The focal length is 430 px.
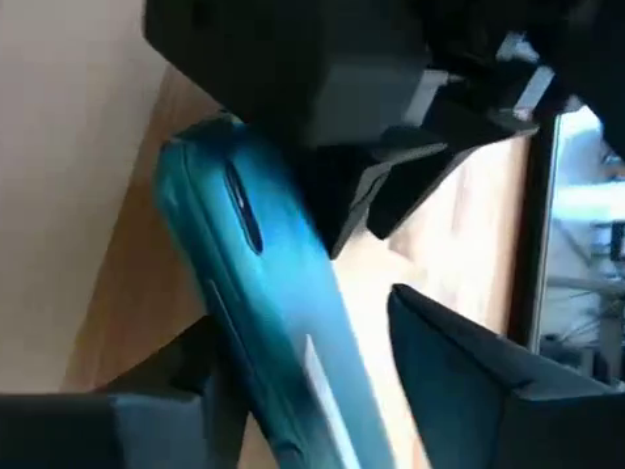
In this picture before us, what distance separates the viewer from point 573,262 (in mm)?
2843

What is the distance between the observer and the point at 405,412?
24.4 centimetres

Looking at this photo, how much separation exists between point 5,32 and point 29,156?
0.098ft

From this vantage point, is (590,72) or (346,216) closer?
(590,72)

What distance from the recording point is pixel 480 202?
0.319 m

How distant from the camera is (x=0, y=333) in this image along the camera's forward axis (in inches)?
3.89

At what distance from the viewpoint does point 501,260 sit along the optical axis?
13.90 inches

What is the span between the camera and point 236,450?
8.2 centimetres

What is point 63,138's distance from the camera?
10.9cm

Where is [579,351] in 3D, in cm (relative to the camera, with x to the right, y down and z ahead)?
(137.0, 60.2, 223.3)

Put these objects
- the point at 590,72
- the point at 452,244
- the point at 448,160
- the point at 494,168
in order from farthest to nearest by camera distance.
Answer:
the point at 494,168
the point at 452,244
the point at 448,160
the point at 590,72

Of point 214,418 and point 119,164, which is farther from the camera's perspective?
point 119,164

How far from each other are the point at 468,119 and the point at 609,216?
3302 millimetres

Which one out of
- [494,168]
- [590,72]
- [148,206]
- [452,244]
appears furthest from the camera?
[494,168]

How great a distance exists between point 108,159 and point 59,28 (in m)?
0.035

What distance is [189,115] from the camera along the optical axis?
0.136 m

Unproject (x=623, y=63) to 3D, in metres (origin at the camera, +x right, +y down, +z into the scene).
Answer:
(0.068, -0.038, 0.096)

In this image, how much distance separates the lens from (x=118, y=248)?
0.393 feet

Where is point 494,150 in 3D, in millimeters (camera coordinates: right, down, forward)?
(142, -66, 339)

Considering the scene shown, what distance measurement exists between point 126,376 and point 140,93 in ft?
0.302

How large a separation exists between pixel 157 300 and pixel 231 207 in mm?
71

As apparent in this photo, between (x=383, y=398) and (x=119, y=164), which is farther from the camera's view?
(x=383, y=398)

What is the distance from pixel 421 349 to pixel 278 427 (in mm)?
32
